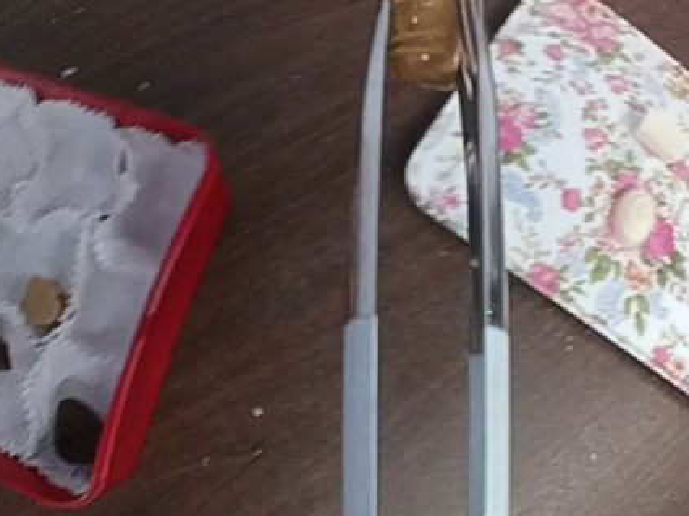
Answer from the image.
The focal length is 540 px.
Tell me the distance from the viewpoint to the red box at (173,321). Give it in centimeters. A rough figure will do.
Roughly 26 cm
Tell me the distance from the viewpoint to the rose-printed tray at (583,110). Give it in centimeters. A rough figure will do.
Roughly 32 cm
Tell me the distance from the viewpoint to the spot at (494,214). Give it in centimeters. A rough figure will do.
Roughly 9 cm
